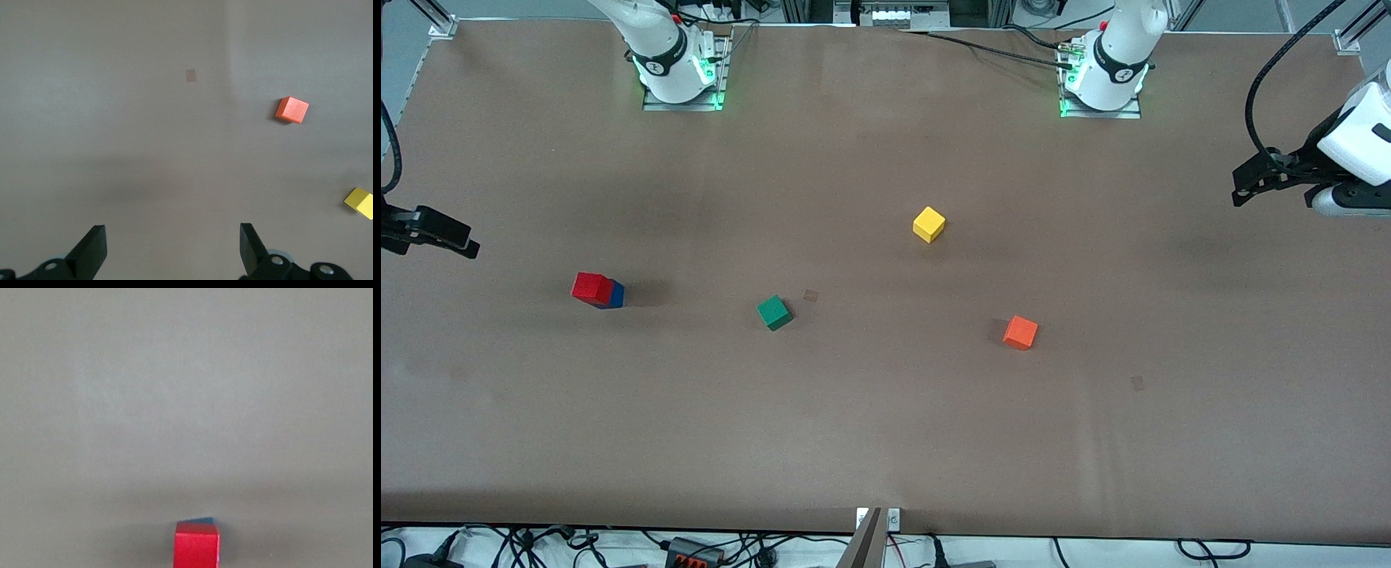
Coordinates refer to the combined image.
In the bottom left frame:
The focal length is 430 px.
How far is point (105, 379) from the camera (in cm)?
54.8
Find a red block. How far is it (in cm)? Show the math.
Location: (195, 551)
Edge pixels: (174, 547), (219, 547)
Span in the image = 219 − 174 = 45 px
True span ≈ 5.0 cm
Depth = focal length × true span ÷ span in the image = 430 × 5.0 ÷ 45 = 47.8 cm
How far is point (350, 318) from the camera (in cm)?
53.5
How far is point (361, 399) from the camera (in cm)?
54.8
